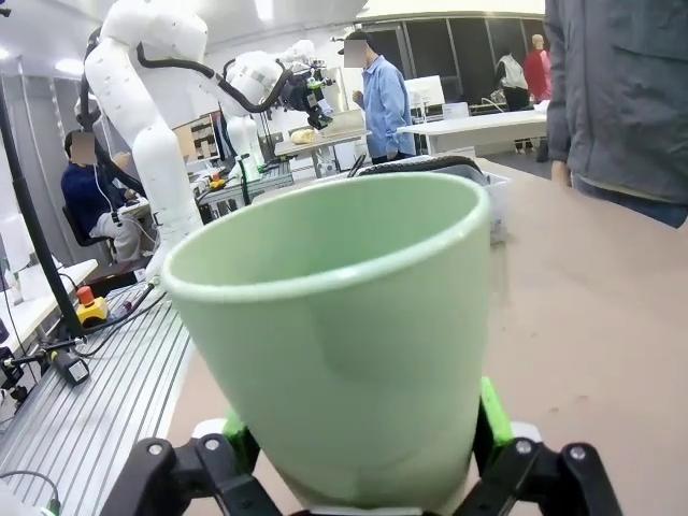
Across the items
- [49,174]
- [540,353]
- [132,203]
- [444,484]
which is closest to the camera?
[444,484]

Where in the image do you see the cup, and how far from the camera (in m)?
(332, 333), 0.062 m

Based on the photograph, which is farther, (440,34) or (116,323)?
(440,34)

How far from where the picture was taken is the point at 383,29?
5.095m

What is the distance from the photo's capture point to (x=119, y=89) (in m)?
0.691

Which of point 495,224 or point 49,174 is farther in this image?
point 49,174

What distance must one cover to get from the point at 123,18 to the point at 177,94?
5.153 meters

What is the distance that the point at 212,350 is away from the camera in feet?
0.239

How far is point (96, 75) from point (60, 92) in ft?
13.489

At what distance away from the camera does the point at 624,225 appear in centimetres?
40.8

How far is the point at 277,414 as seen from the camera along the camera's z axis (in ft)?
0.252

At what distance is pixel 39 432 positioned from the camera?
462 millimetres

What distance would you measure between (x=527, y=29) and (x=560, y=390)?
6582 millimetres

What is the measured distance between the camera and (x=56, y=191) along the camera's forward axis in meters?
3.163

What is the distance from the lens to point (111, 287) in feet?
6.649

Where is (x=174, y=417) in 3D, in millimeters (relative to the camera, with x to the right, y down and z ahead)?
(-131, 115, 265)

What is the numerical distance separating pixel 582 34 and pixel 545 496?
656mm

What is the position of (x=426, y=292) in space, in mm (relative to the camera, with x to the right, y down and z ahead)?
(13, 4, 63)
